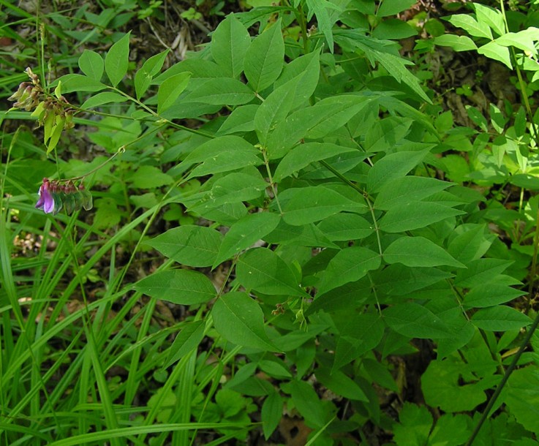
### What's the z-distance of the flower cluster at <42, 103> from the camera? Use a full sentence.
The image puts the flower cluster at <42, 103> at a depth of 45.1 cm.

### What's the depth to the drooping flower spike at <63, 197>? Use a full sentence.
The camera sees the drooping flower spike at <63, 197> at a depth of 49.8 cm.

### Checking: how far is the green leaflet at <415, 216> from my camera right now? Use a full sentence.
From the lens, the green leaflet at <415, 216> is about 44.3 cm away.

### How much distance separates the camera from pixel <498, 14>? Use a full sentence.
In this image, the depth of pixel <498, 14> is roughly 60.0 cm.

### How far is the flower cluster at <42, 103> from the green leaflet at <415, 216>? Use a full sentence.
The straight-line distance between the flower cluster at <42, 103> and the green leaflet at <415, 216> is 22.8 cm.

